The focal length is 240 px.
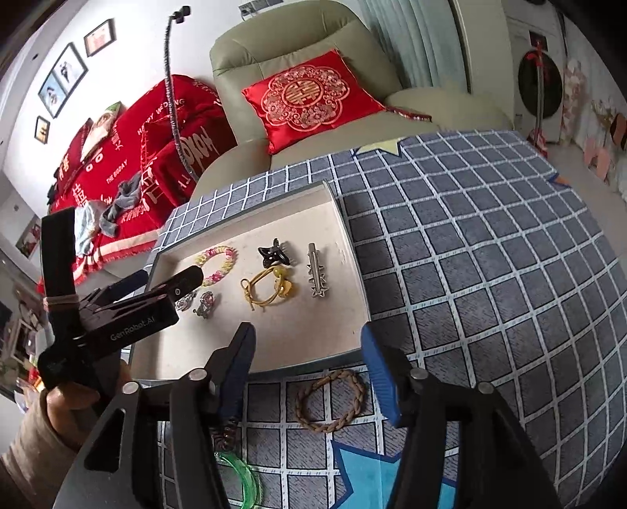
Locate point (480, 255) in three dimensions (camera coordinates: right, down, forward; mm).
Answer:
(170, -12, 192)

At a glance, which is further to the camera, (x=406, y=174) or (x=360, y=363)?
(x=406, y=174)

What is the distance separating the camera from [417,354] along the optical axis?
0.169 m

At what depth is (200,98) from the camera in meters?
1.061

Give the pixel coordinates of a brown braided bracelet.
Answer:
[331,399]

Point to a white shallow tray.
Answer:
(345, 235)

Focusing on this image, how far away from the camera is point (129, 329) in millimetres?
121

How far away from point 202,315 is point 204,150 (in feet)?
3.311

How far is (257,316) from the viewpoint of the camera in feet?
0.790

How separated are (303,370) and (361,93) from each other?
2.754 feet

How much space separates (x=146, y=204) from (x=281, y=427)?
94.2 centimetres

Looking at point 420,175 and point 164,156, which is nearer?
point 420,175

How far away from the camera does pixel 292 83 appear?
0.672 m

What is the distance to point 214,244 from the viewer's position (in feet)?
1.119

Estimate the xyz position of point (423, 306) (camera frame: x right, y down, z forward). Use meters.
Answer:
(0.101, 0.034, 0.190)

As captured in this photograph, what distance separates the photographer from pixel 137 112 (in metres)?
1.007

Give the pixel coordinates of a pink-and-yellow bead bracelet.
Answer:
(220, 264)

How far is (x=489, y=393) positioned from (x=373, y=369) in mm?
51

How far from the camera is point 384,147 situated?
1.141ft

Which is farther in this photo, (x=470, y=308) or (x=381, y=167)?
(x=381, y=167)

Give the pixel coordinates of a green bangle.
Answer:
(243, 475)
